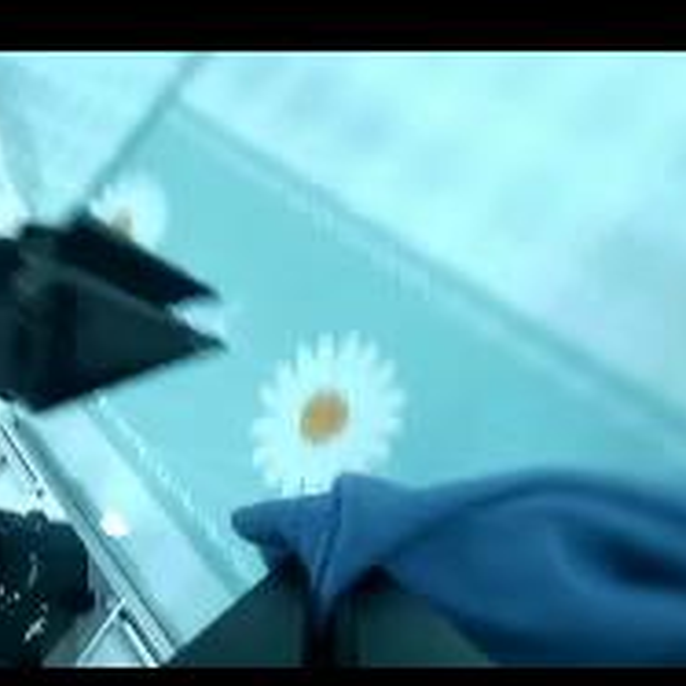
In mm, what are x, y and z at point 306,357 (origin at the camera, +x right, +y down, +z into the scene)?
(-26, 10, 591)

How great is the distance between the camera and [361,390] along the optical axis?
1.819ft

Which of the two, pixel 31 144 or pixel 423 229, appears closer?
pixel 423 229

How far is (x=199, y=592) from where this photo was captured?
0.559 metres

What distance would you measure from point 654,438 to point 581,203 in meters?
0.159

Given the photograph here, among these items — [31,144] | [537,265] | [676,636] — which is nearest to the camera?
[676,636]

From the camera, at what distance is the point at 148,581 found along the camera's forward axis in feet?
1.922

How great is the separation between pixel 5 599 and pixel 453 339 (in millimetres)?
333

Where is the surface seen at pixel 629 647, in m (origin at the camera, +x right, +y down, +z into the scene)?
(0.123, 0.131, 0.358)

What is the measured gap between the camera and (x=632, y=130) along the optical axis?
20.92 inches

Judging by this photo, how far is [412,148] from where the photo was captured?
2.025ft

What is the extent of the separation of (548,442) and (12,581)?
0.350m

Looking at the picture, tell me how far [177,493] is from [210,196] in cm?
25.7

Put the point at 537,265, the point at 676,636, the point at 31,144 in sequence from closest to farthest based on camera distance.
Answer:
the point at 676,636, the point at 537,265, the point at 31,144

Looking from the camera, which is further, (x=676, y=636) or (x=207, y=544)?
(x=207, y=544)

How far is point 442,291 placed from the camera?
0.552m

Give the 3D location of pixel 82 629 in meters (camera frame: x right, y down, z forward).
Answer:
(-0.188, 0.207, 0.590)

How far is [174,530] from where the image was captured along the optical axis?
59.3cm

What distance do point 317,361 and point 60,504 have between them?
0.245 m

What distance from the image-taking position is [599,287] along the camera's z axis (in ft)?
1.626

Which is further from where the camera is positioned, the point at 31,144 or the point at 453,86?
the point at 31,144

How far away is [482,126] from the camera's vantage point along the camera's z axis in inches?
23.33

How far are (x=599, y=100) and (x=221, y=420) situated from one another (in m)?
0.332
